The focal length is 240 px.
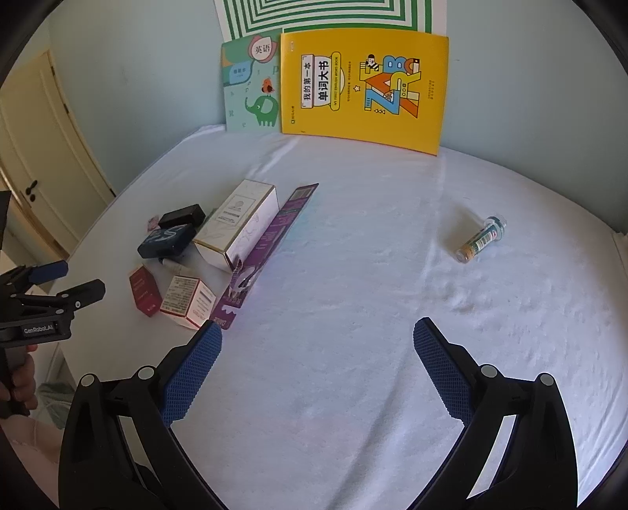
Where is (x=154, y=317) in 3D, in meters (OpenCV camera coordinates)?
(-0.220, 0.084, 0.266)

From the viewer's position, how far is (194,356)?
8.1 cm

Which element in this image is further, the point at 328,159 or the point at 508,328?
the point at 328,159

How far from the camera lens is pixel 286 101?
434mm

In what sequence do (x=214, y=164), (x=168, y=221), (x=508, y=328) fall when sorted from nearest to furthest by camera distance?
(x=508, y=328) → (x=168, y=221) → (x=214, y=164)

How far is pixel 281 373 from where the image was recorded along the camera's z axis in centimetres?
21.9

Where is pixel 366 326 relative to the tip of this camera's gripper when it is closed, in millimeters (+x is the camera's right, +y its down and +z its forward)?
(52, 36, 108)

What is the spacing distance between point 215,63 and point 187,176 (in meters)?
0.33

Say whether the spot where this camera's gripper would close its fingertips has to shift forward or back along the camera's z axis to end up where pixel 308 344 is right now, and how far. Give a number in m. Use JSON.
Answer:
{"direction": "forward", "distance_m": 0.104}

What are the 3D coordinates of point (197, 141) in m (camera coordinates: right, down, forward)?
(-0.323, -0.311, 0.548)

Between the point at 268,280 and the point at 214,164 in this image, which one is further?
the point at 214,164

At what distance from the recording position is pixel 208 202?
0.38 m

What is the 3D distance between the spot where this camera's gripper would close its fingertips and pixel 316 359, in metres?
0.12

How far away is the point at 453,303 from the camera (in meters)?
0.23

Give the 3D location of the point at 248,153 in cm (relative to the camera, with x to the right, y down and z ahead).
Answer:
(-13.9, -21.2, 45.4)

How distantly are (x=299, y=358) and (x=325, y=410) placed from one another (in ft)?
0.20

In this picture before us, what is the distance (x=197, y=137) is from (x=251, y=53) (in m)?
0.29

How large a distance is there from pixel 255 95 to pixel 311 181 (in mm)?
298

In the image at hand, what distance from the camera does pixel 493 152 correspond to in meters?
0.36

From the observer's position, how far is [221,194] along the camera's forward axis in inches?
15.20

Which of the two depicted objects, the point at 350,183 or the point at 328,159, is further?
the point at 328,159

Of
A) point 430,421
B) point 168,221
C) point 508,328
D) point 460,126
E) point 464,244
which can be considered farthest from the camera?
point 460,126

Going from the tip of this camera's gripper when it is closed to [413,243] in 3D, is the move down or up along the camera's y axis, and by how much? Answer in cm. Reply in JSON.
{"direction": "up", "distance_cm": 5.2}

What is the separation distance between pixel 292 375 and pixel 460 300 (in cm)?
20.0

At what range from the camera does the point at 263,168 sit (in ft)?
1.35

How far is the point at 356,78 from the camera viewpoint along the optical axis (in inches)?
14.06

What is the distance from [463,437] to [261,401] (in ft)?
0.69
